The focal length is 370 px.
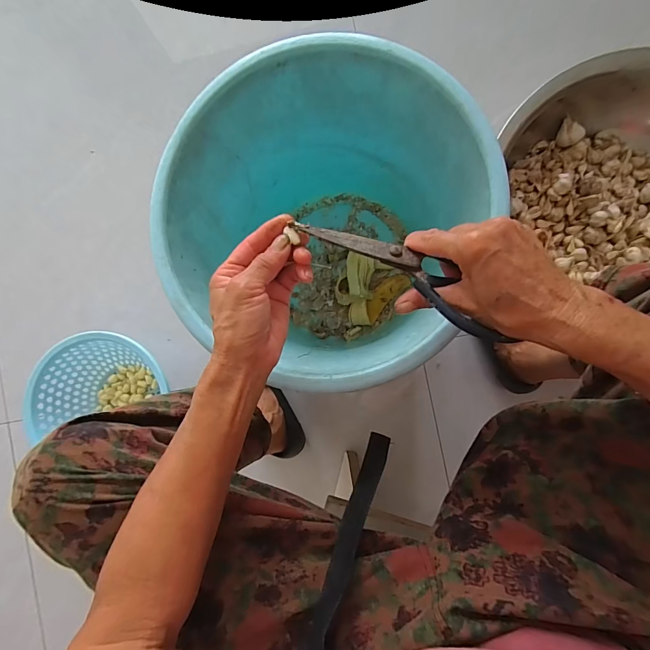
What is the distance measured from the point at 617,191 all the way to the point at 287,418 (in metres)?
0.625

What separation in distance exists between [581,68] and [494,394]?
0.483 meters

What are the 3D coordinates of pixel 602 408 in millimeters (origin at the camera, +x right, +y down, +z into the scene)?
(219, 66, 295)

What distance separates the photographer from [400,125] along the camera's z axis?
1.407ft

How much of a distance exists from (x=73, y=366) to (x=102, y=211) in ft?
0.946

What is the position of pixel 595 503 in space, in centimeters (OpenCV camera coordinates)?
(22.5, 14.8, 31.0)

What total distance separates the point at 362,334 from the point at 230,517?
39.2cm

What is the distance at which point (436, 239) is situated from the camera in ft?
0.880

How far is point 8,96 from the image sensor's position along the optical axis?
0.682m

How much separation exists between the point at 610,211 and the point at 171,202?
24.36 inches

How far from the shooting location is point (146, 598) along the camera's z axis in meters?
0.233

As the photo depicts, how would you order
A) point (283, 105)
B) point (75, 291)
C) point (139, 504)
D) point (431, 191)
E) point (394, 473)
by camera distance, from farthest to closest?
1. point (75, 291)
2. point (394, 473)
3. point (431, 191)
4. point (283, 105)
5. point (139, 504)

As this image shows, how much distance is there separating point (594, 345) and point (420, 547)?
0.800ft

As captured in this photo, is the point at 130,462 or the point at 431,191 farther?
the point at 431,191

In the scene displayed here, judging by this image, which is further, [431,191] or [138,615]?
[431,191]

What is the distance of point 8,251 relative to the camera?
71.6 cm

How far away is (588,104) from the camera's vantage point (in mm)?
632

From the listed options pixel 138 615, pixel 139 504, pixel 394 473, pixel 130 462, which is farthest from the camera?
pixel 394 473

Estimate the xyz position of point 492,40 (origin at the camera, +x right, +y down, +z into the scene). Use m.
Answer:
(0.288, -0.490, 0.643)

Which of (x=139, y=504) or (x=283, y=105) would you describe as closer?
(x=139, y=504)

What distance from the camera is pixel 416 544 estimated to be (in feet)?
1.171

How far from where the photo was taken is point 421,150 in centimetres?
43.8

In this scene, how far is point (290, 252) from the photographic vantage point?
29.3 cm
